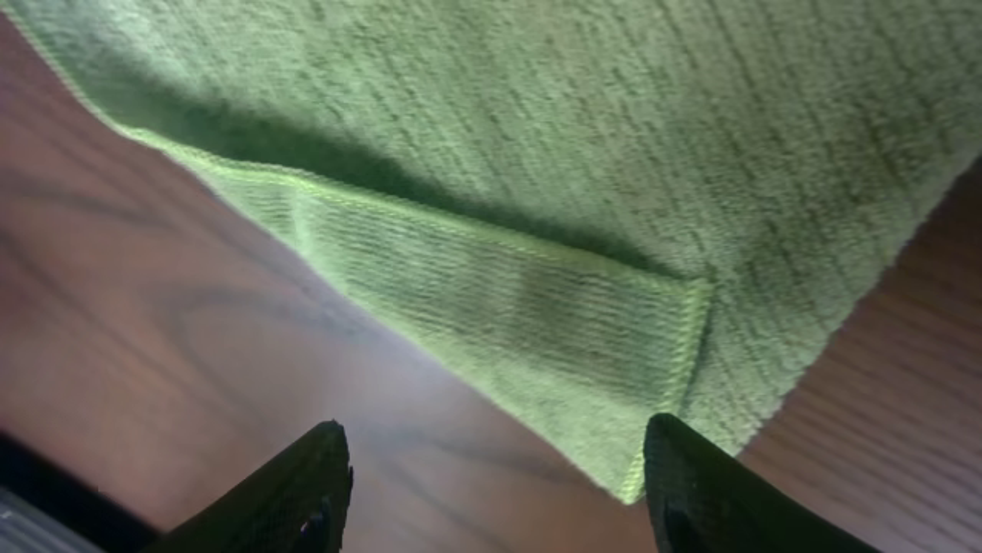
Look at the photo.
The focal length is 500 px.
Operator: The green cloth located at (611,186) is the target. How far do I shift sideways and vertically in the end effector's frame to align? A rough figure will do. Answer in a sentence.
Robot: The sideways and vertical offset from the gripper's axis to the green cloth located at (611,186) is 3 centimetres right and 4 centimetres up.
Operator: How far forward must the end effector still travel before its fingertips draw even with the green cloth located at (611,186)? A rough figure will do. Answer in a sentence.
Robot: Along the gripper's pointing direction, the green cloth located at (611,186) lies ahead of the fingertips by 4 centimetres.
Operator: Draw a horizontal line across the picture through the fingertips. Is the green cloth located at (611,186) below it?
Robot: No.
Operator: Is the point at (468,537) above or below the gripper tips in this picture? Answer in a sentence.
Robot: The point at (468,537) appears below the gripper tips in the picture.
